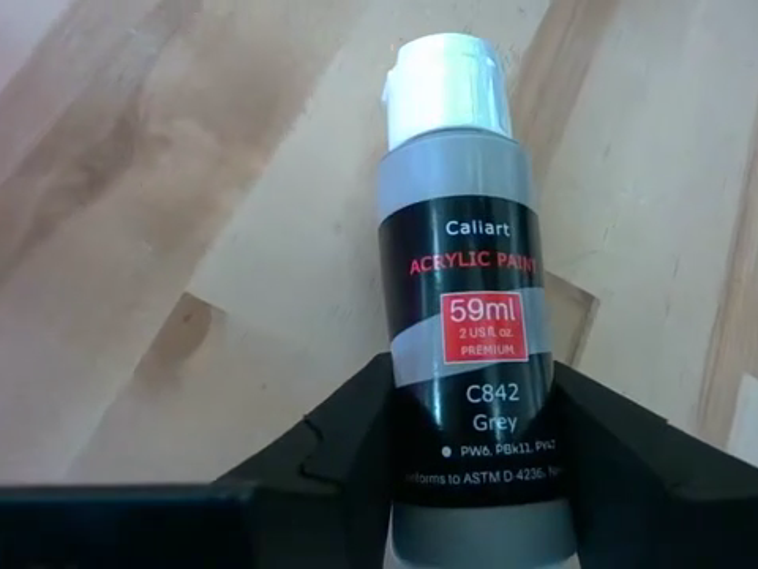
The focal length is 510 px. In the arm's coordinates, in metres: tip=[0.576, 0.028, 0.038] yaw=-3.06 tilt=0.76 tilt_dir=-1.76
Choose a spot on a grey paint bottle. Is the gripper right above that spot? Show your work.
Grey paint bottle: at (479, 503)
Going straight down, the gripper lands at: (470, 378)
Gap right in the image ≈ -0.008 m
Gap up in the image ≈ -0.023 m
Image right, in the arm's axes = (cos(yaw), sin(yaw)) = (cos(-3.06), sin(-3.06)) = (-0.997, -0.082)
Image up, in the arm's axes = (-sin(yaw), cos(yaw)) = (0.082, -0.997)
Move = gap right * image right + gap up * image up = -0.008 * (-0.997, -0.082) + (-0.023) * (0.082, -0.997) = (0.006, 0.024) m
Goal = tip + move = (0.576, 0.028) + (0.006, 0.024) = (0.582, 0.052) m
Distance to move = sqrt(0.006^2 + 0.024^2) = 0.025 m
Lined up (within 0.02 m)? 0.025 >= 0.02, so no
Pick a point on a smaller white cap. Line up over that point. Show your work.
Smaller white cap: at (444, 89)
Going straight down, the gripper lands at: (470, 378)
Gap right in the image ≈ -0.013 m
Gap up in the image ≈ 0.050 m
Image right, in the arm's axes = (cos(yaw), sin(yaw)) = (cos(-3.06), sin(-3.06)) = (-0.997, -0.082)
Image up, in the arm's axes = (-sin(yaw), cos(yaw)) = (0.082, -0.997)
Move = gap right * image right + gap up * image up = -0.013 * (-0.997, -0.082) + 0.050 * (0.082, -0.997) = (0.017, -0.049) m
Goal = tip + move = (0.576, 0.028) + (0.017, -0.049) = (0.593, -0.021) m
Distance to move = sqrt(0.017^2 + (-0.049)^2) = 0.052 m
Lined up already (within 0.02 m)? 0.052 >= 0.02, so no
